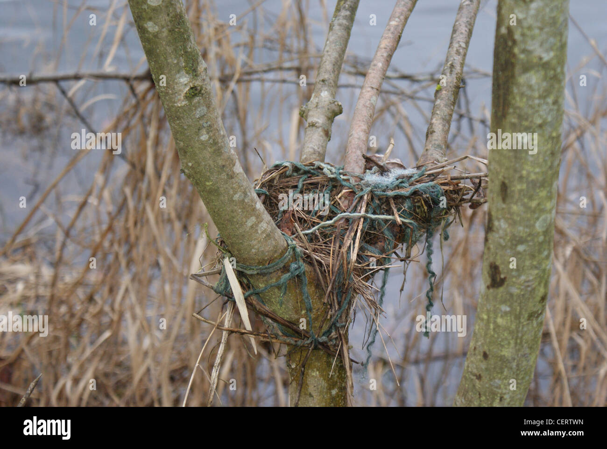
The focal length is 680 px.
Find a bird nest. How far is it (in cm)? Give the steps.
Position in the image: (359, 227)
Edges: (214, 287), (485, 173)
Apparent size = √((485 − 214)² + (287 − 173)²) = 294 px
Physical size ≈ 18.0 cm
Depth = focal length × physical size / apparent size = 680 × 18.0 / 294 = 41.6 cm
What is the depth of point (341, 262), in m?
0.388
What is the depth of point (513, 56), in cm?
29.7
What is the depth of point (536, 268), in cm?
32.0
